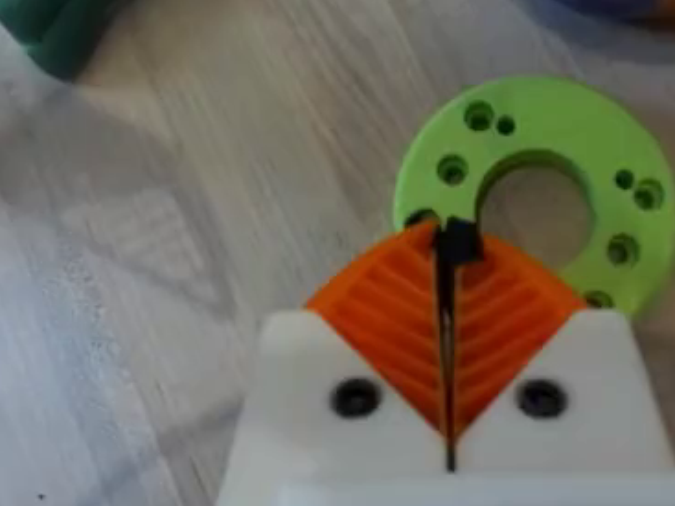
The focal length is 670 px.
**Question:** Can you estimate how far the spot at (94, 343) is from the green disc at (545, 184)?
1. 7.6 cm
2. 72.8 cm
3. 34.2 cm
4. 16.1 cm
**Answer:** 4

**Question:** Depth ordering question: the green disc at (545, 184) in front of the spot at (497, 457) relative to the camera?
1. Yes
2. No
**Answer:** 2

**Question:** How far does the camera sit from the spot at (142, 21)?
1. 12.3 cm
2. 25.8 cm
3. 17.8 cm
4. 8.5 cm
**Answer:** 2

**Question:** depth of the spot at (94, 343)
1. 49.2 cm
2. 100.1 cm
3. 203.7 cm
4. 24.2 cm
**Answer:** 4

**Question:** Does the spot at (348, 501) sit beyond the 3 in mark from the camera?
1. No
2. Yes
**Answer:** 2

